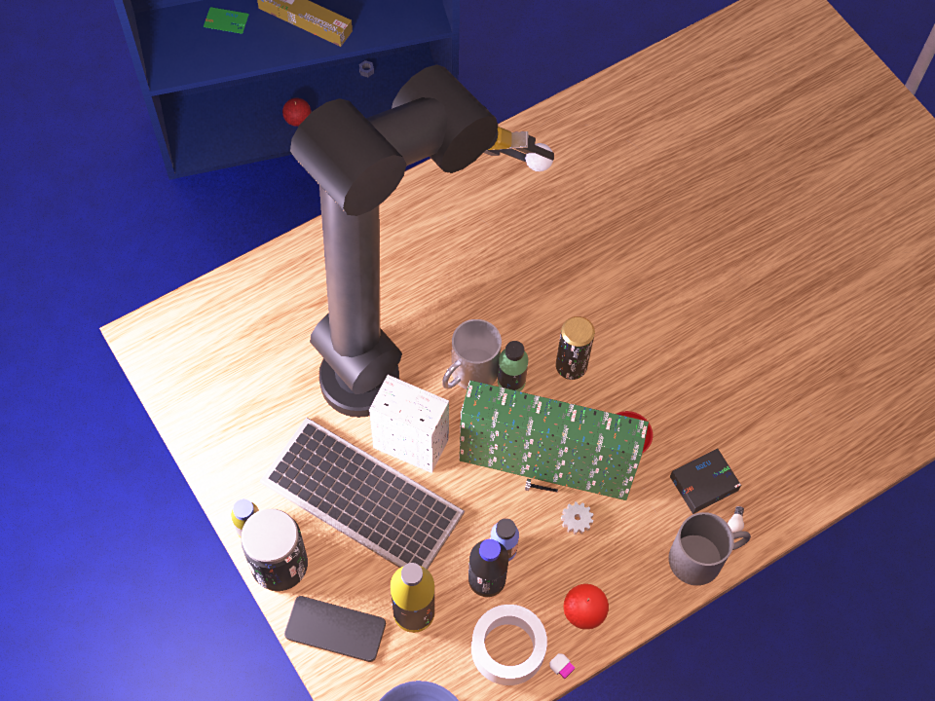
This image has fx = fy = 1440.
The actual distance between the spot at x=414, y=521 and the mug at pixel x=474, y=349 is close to 32 cm.
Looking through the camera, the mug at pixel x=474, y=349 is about 240 cm away.
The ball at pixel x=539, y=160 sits 218 cm from the camera.
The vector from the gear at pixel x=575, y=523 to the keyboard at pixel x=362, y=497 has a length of 34 cm.
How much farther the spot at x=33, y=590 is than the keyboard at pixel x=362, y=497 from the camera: 60 cm.
